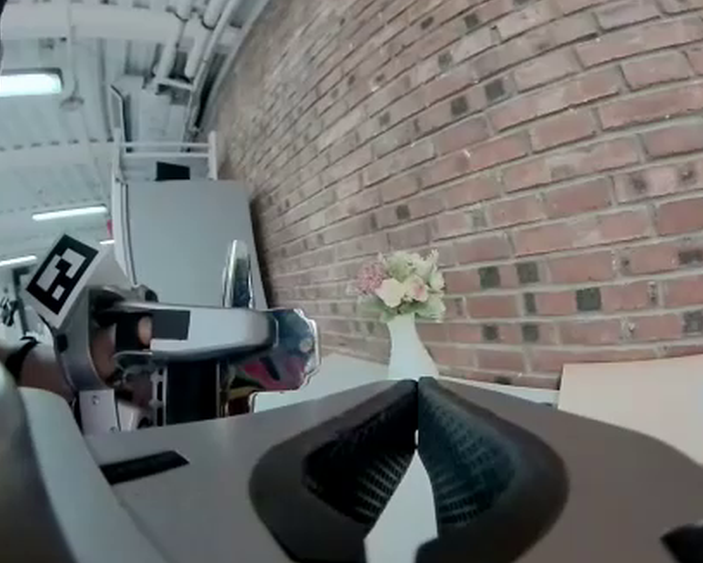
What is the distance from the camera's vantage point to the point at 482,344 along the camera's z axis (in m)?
0.52

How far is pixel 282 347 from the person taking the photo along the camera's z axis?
0.19m

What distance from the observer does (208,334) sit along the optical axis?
0.17 meters

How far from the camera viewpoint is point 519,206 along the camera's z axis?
39.2 centimetres

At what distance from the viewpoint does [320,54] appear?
0.73 metres

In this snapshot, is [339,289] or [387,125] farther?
[339,289]

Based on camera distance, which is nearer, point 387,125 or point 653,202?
point 653,202

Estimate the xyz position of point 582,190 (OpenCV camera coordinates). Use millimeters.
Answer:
(369, -142, 300)

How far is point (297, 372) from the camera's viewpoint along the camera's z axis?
0.20m

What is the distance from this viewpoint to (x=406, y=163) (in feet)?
1.85

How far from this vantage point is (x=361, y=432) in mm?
77

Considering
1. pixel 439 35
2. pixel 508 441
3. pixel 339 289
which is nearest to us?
pixel 508 441

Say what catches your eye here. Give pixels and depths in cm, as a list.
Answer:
- utensil [237, 273]: 22.0 cm

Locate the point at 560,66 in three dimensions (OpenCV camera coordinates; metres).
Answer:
(0.338, -0.367, 0.261)

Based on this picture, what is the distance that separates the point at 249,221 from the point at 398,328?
963 millimetres

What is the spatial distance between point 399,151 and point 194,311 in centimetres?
56.2

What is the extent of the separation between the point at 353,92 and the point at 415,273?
1.915 feet

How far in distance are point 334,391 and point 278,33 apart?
4.902ft
